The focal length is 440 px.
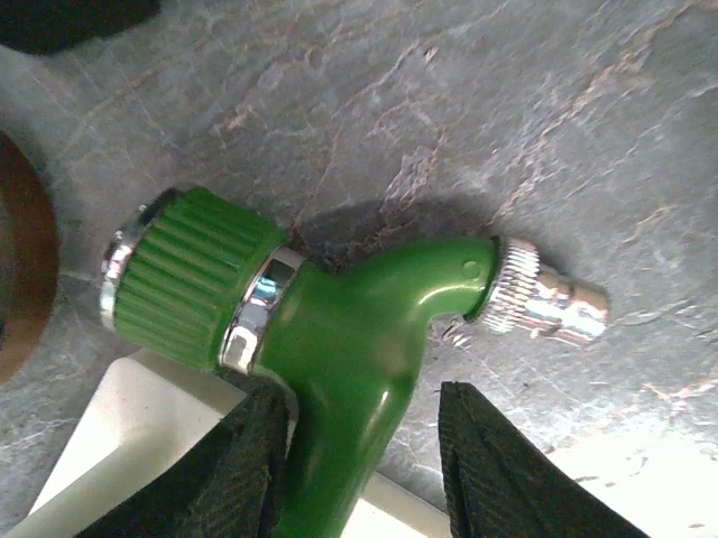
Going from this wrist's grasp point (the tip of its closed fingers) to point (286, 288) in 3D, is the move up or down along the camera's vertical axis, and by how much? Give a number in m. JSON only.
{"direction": "up", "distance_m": 0.031}

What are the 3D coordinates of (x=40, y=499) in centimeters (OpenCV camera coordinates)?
(-8.8, 6.1, 11.7)

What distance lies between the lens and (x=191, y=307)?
8.5 cm

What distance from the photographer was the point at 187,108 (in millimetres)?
120

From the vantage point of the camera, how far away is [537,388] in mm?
119

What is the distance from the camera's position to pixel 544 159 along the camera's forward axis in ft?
0.373

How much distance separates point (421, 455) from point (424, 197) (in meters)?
0.071

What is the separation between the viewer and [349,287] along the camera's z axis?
0.091 metres

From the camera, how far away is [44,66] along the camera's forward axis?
0.398 ft

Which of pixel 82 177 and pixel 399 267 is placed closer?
pixel 399 267

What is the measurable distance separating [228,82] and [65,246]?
66mm

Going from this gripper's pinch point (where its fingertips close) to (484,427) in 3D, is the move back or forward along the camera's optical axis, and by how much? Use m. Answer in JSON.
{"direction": "back", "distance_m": 0.023}

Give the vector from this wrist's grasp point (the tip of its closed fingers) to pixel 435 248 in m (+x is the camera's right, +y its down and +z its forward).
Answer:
(0.015, -0.039, 0.001)

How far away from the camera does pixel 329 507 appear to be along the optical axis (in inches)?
3.35

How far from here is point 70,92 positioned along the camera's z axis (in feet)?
0.399

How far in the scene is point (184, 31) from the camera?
11.8 centimetres

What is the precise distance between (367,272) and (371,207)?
30 mm

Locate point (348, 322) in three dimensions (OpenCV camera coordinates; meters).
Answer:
(-0.004, 0.010, 0.088)

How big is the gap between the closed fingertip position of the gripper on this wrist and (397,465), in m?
0.034

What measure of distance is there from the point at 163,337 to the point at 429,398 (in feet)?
0.232

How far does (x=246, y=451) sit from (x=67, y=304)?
8.7cm

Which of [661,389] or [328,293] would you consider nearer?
[328,293]

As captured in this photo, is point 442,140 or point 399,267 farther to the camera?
point 442,140

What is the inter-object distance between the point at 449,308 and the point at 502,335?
0.031m

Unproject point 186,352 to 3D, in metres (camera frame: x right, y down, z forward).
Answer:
(-0.036, 0.016, 0.089)
